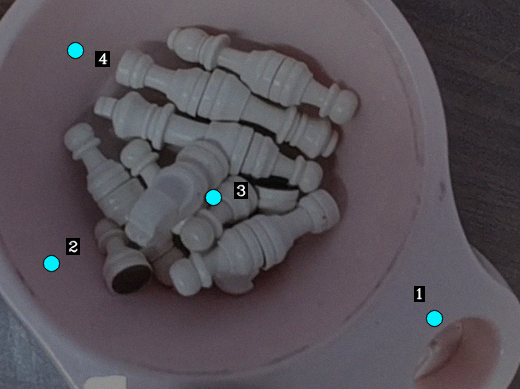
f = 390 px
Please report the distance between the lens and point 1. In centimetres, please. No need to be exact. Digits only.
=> 10
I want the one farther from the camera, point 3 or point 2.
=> point 3
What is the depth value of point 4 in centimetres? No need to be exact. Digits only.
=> 11
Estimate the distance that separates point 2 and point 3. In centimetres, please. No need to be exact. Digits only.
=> 6
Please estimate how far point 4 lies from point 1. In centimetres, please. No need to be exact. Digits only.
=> 14
